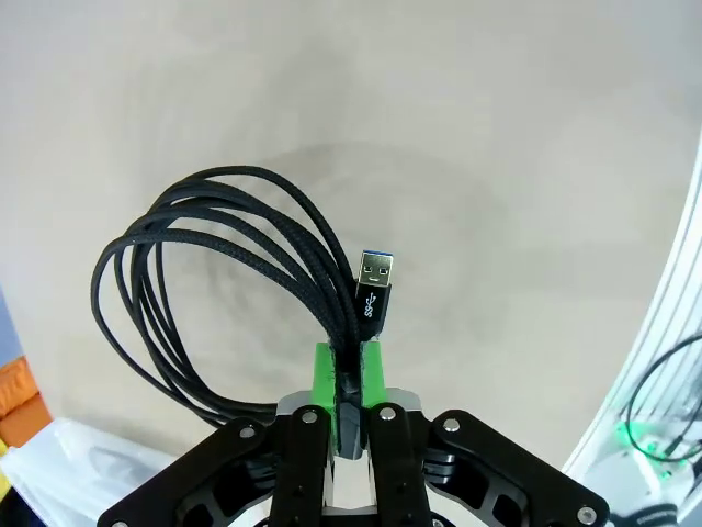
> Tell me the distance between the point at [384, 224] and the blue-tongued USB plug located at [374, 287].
That's roughly 0.082 m.
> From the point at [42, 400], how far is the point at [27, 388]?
Straight line: 0.086 m.
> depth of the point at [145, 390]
It's 0.330 m away.
